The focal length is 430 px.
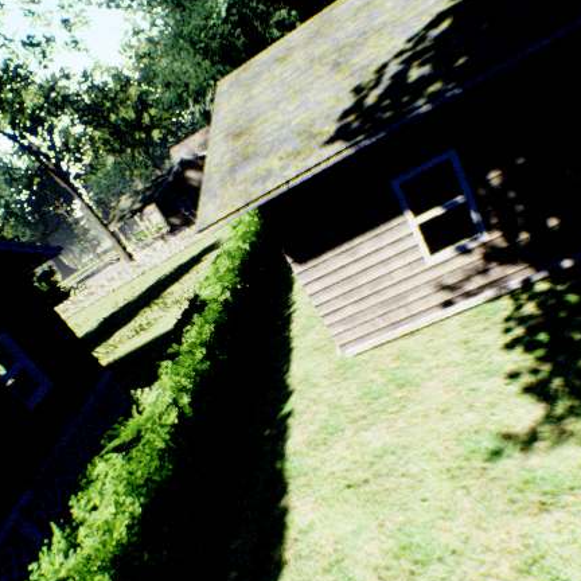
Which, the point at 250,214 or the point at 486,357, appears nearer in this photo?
the point at 486,357

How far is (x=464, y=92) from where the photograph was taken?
20.8 ft

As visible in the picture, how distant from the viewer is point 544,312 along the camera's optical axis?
6.52m

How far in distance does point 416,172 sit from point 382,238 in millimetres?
1142

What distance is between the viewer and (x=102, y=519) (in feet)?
15.1

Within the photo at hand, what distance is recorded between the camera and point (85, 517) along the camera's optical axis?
4.73 metres

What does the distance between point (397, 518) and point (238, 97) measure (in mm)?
8552

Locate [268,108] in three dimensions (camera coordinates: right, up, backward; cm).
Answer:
(-41, 327, -803)

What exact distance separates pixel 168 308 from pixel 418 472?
16900 millimetres

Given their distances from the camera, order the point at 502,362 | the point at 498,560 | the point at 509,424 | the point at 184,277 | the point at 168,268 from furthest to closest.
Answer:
the point at 168,268
the point at 184,277
the point at 502,362
the point at 509,424
the point at 498,560

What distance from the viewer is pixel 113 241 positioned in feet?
123

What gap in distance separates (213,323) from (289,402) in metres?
2.61

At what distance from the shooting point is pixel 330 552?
4.78 meters

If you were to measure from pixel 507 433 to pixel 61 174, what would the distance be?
129 feet

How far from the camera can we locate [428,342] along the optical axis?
24.2 feet

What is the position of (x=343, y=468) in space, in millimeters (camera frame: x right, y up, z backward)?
(732, -2480, -5805)

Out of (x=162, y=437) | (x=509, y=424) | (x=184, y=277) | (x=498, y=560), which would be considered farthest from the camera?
(x=184, y=277)

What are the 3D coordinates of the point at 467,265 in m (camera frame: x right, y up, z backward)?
(2.99, 0.40, -7.32)

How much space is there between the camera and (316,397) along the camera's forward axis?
765 cm

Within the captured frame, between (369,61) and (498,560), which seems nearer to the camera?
(498,560)

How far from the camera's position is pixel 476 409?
553cm

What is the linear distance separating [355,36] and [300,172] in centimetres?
405

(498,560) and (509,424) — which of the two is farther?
(509,424)
